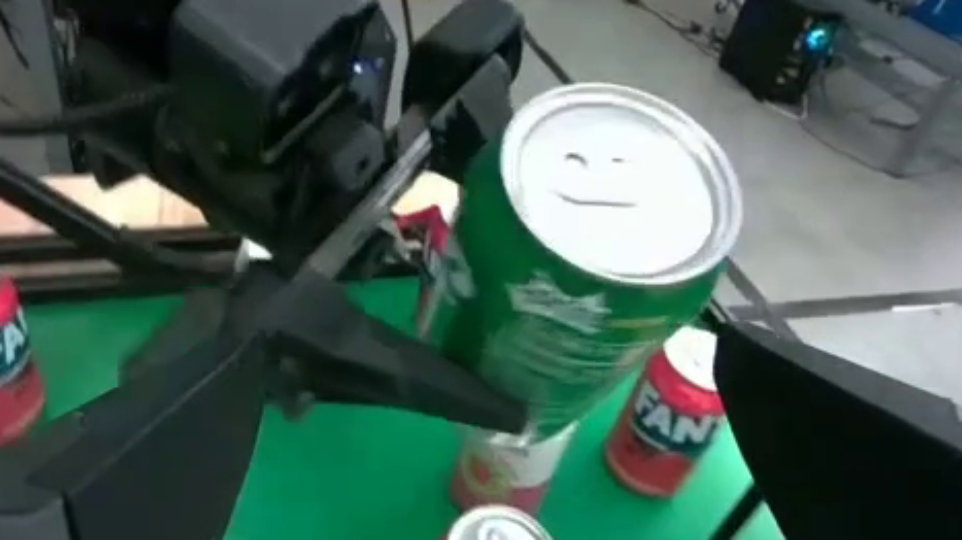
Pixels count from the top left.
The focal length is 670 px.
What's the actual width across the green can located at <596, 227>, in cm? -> The true width of the green can located at <596, 227> is 8.4 cm.
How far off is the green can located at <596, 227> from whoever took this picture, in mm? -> Measured from the camera, the green can located at <596, 227> is 144 mm away.
